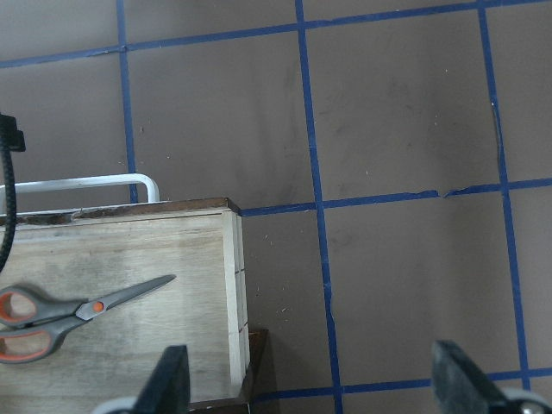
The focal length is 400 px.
the handle at (26,345) depth from viewpoint: 41 centimeters
the handle at (26,345) left or right of hand: left
